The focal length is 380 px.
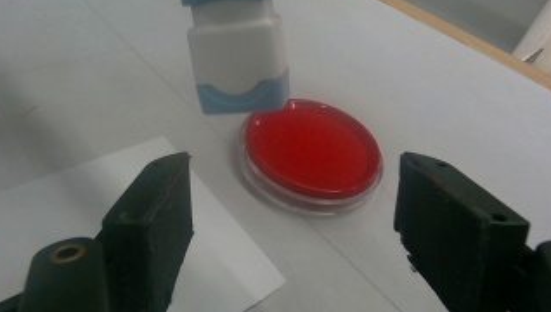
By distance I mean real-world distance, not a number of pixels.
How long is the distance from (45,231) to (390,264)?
15.3 centimetres

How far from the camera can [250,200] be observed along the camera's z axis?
0.187 m

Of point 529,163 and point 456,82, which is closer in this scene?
point 529,163

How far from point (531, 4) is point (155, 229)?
66.69 inches

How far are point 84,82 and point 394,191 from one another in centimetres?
19.6

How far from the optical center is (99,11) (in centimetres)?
29.2

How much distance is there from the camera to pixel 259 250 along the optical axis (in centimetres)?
16.8

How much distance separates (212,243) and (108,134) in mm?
87

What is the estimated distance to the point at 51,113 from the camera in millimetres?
203

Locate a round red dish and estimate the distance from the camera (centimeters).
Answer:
(311, 153), 20.2 centimeters

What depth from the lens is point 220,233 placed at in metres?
0.170

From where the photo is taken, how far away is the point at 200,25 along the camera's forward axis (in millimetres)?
95

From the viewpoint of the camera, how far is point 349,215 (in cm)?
19.3

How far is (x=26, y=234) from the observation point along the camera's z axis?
15.0 centimetres

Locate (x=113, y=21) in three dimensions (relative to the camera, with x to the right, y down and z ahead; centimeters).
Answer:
(-12.5, -10.4, 28.5)

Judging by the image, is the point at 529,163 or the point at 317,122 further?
the point at 529,163

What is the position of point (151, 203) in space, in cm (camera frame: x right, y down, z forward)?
(-2.5, 1.0, 7.4)

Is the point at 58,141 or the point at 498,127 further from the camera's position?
the point at 498,127
